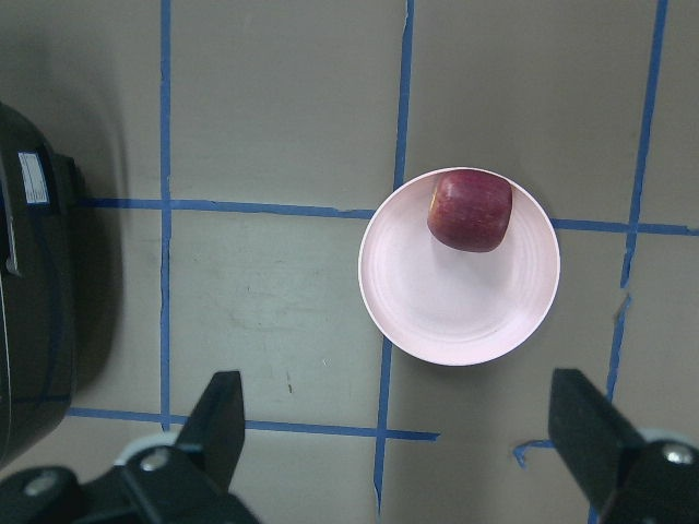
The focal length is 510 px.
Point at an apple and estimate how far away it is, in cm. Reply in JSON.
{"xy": [470, 213], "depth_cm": 44.2}
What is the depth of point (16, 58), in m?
0.52
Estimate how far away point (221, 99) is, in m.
0.52
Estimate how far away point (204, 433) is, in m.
0.11
